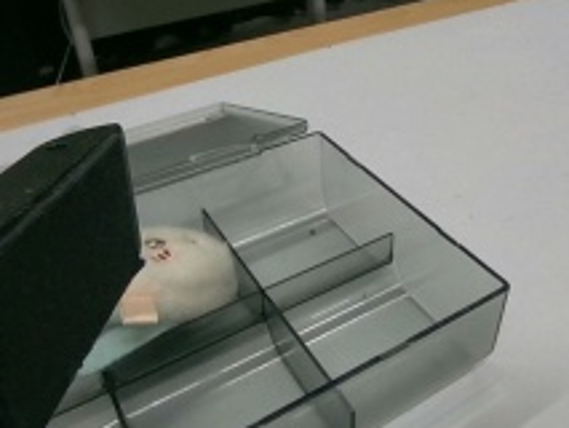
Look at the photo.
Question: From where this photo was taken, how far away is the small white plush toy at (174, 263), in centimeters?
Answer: 21.2 centimetres, roughly.

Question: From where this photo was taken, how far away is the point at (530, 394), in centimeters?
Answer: 20.3 centimetres, roughly.

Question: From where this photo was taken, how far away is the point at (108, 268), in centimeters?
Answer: 8.8 centimetres, roughly.

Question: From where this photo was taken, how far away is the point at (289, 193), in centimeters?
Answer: 28.5 centimetres, roughly.

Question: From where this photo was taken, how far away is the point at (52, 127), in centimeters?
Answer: 39.1 centimetres, roughly.

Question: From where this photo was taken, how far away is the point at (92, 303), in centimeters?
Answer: 8.4 centimetres, roughly.

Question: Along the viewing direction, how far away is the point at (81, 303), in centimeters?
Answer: Estimated at 8.1 centimetres.

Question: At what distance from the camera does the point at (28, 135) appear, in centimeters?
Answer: Somewhere near 38.5 centimetres.

